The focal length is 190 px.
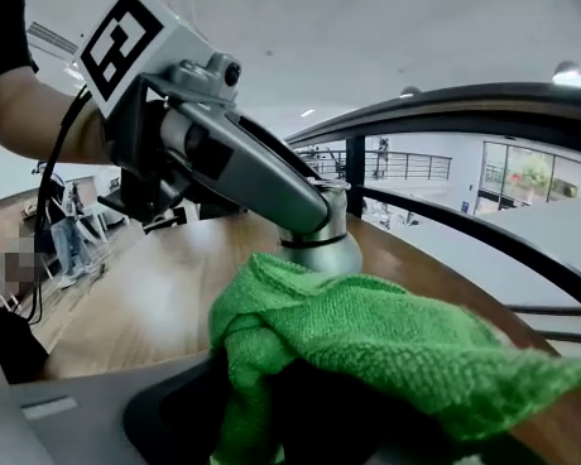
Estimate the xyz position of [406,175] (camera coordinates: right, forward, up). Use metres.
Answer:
(3.993, 6.231, 2.014)

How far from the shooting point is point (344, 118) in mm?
559

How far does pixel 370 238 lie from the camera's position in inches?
14.91

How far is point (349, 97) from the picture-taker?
5031 mm

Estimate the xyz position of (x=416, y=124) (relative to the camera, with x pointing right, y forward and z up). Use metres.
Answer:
(0.263, 0.348, 0.224)

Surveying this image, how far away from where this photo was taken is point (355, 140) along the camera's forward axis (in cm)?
59.0

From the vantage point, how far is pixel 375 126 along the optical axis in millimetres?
459

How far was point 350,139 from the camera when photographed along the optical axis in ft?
1.982

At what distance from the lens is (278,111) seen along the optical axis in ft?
17.847

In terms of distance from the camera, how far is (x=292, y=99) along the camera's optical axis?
16.466ft

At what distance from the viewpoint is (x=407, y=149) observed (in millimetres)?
6080
